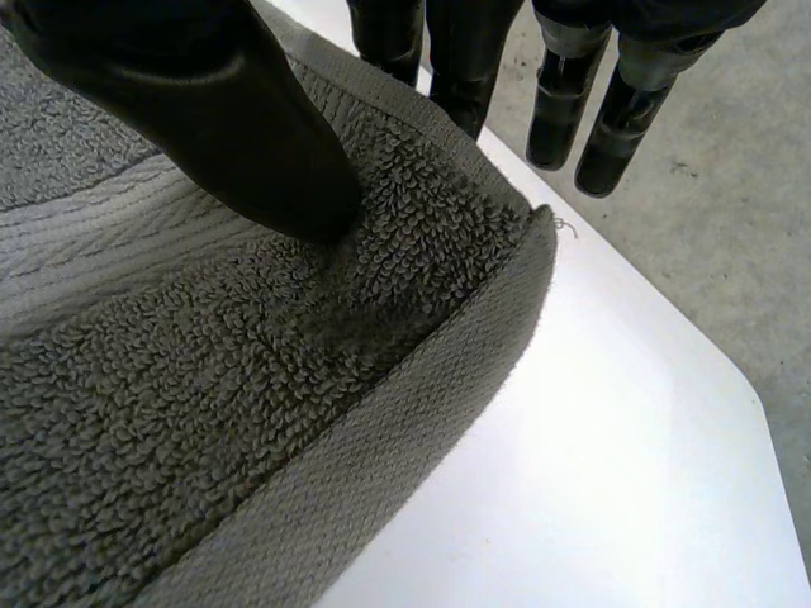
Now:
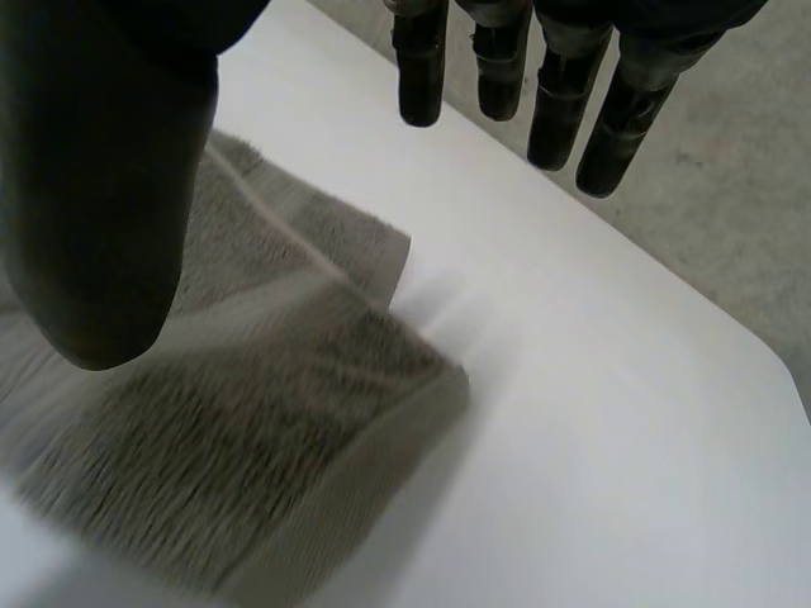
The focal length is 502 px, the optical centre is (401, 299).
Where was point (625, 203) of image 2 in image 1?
[613, 208]
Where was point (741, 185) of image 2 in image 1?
[736, 202]
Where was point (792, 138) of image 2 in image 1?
[794, 158]
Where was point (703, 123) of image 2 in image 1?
[704, 131]
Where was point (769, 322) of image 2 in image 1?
[746, 348]
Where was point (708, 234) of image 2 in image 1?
[695, 251]
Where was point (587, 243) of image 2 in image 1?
[568, 247]
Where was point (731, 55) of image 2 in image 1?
[743, 60]
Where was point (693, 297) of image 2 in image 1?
[672, 314]
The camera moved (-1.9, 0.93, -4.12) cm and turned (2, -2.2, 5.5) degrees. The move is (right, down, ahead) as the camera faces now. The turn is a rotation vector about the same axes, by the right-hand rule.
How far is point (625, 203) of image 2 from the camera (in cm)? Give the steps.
Match in image 1: (613, 208)
Lens distortion: small
Corrected for the turn = (613, 208) rotated by (-2, 2.2, -5.5) degrees = (626, 204)
Disparity in x = 626 - 625 = 1 px, too small to triangulate
Estimated depth ≈ 60.4 cm
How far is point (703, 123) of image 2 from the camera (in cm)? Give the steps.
Match in image 1: (704, 131)
Lens distortion: small
Corrected for the turn = (704, 131) rotated by (-2, 2.2, -5.5) degrees = (710, 117)
Disparity in x = 710 - 703 = 7 px, too small to triangulate
Estimated depth ≈ 53.9 cm
